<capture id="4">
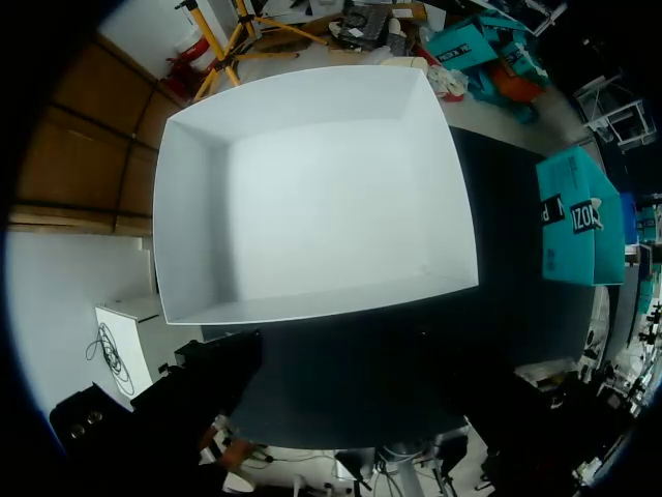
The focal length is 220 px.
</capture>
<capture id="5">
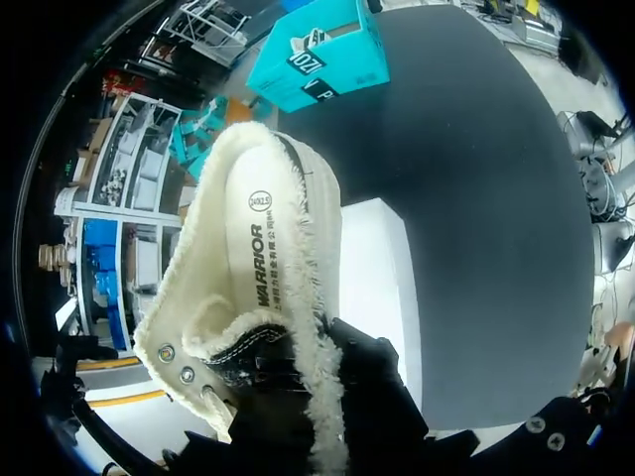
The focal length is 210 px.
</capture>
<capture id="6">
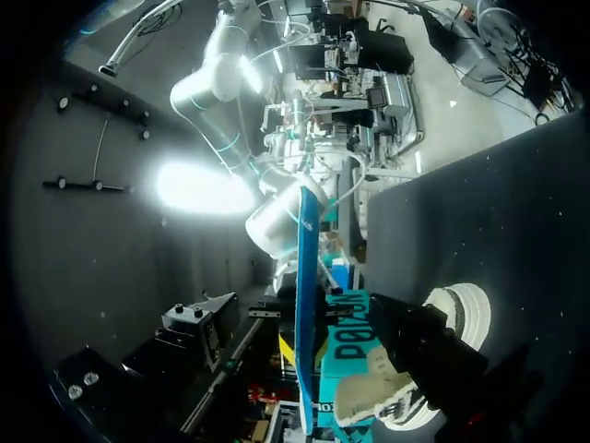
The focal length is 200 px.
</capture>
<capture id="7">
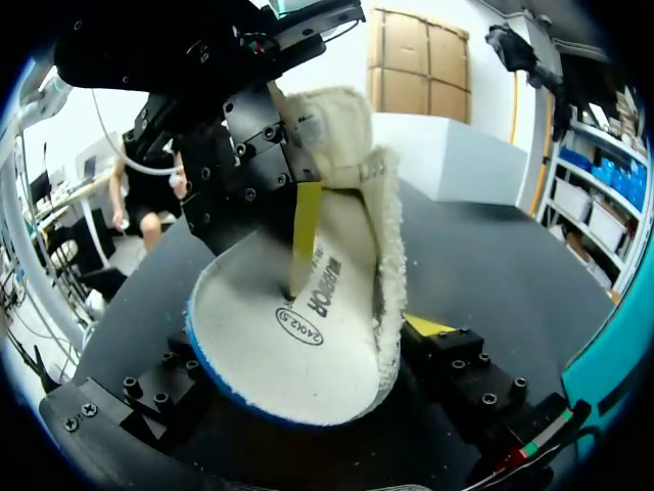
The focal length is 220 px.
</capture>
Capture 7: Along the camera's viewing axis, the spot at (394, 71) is 1040 mm out.
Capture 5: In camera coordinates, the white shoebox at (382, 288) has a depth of 202 mm.
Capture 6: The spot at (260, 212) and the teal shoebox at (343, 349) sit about 349 mm from each other.
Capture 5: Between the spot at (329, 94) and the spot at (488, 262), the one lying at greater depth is the spot at (329, 94).
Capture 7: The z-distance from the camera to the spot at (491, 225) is 269 mm.
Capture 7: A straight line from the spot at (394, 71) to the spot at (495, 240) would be 1399 mm long.
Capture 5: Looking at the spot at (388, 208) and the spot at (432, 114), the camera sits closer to the spot at (388, 208).
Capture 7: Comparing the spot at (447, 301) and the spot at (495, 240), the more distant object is the spot at (495, 240).
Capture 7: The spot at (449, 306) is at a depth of 142 mm.
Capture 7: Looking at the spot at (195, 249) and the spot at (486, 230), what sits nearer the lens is the spot at (195, 249).
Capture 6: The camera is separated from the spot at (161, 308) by 1859 mm.
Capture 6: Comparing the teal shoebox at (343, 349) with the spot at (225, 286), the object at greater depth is the spot at (225, 286).
